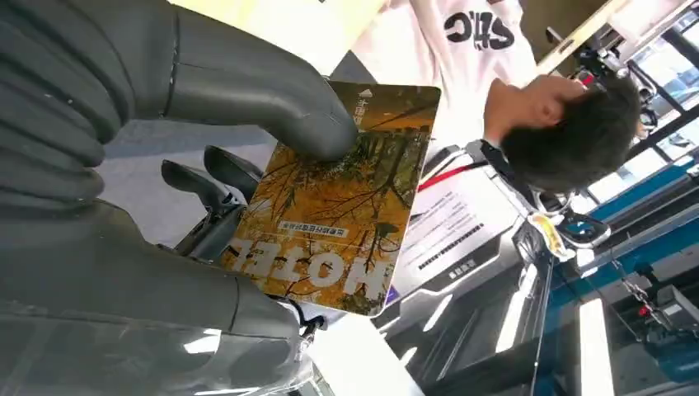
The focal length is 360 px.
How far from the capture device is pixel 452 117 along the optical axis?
725 mm

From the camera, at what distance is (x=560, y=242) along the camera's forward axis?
191.2 cm

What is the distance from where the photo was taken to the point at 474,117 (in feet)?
2.370

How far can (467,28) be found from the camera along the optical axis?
0.680m

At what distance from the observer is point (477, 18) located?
0.694 metres

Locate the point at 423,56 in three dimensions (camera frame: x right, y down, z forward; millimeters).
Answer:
(140, -275, 679)

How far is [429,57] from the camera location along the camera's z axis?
0.684 m

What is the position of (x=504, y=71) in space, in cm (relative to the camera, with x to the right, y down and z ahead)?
(31.9, -26.7, 73.2)

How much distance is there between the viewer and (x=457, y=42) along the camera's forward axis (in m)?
0.678

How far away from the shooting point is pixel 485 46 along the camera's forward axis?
70.9cm

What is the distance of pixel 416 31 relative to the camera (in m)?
0.664

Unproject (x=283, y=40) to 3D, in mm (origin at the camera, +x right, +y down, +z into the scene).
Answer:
(-95, -232, 515)
